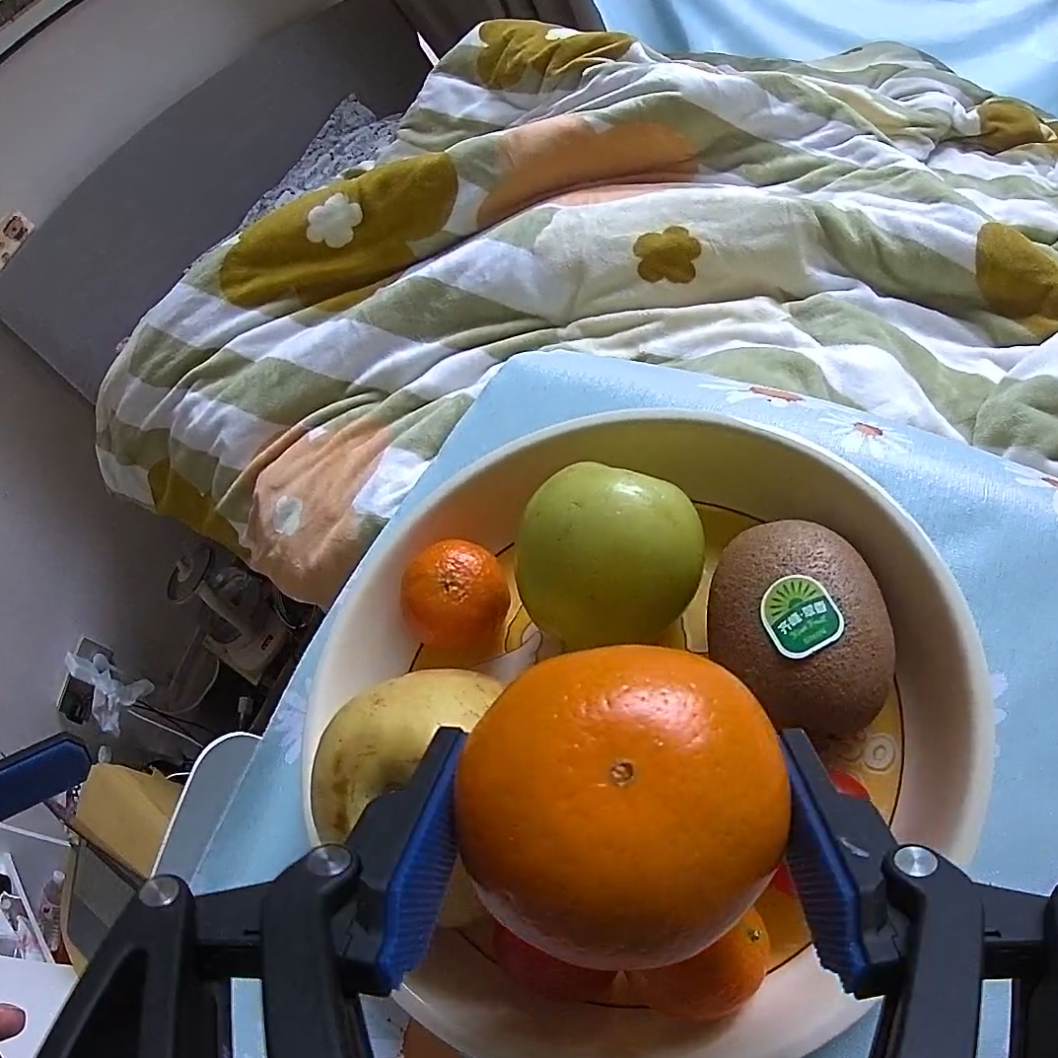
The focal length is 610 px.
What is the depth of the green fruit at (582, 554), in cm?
16.7
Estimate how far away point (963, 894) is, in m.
0.064
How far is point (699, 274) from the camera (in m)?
0.514
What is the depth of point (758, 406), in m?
0.231
